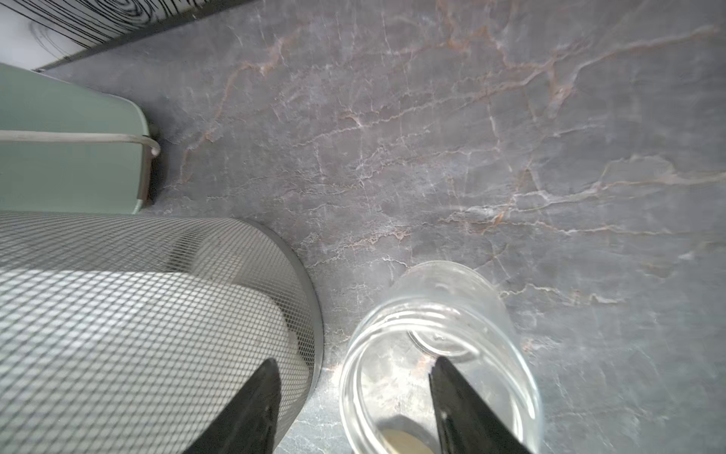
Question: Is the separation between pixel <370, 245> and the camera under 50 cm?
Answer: yes

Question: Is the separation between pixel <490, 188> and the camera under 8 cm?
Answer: no

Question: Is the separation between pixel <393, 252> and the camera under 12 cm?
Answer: no

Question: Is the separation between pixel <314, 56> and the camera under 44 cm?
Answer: yes

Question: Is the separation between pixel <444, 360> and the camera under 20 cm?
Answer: yes

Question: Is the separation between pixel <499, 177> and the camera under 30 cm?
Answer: yes

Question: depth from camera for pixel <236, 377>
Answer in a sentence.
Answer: The depth of pixel <236, 377> is 15 cm.

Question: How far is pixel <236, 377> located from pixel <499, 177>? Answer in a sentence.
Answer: Pixel <499, 177> lies at a distance from pixel <236, 377> of about 21 cm.

